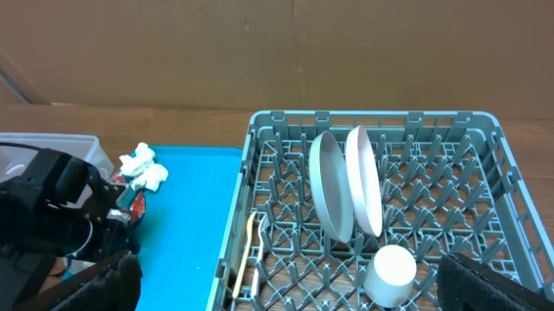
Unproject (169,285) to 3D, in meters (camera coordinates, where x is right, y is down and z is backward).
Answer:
(-0.191, 0.232, -0.575)

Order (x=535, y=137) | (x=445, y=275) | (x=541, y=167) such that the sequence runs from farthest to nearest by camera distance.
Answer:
(x=535, y=137)
(x=541, y=167)
(x=445, y=275)

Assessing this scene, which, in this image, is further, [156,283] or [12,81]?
[12,81]

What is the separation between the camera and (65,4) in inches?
27.54

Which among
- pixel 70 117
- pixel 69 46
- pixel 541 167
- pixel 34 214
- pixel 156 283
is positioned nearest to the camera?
pixel 34 214

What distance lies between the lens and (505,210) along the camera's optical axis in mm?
532

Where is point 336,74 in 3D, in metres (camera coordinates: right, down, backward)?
(0.134, -0.182, -0.707)

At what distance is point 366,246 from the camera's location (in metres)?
0.558

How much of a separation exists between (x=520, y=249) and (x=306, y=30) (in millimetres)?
540

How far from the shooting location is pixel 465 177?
0.607 m

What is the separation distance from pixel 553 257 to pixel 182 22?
766 mm

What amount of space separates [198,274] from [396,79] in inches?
22.37

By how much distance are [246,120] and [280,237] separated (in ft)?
1.128

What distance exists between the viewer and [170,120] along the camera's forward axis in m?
0.854

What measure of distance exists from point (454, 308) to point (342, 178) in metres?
0.495

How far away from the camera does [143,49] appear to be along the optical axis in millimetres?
751

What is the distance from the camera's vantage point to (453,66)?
0.637 m

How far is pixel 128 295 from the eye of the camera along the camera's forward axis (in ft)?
0.299

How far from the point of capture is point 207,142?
78.8 centimetres

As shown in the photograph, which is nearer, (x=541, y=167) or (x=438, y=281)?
(x=438, y=281)

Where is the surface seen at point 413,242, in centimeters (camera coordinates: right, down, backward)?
(24.3, 15.4, -55.5)

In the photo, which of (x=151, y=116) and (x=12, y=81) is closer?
(x=151, y=116)

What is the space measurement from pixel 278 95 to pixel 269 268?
417 millimetres
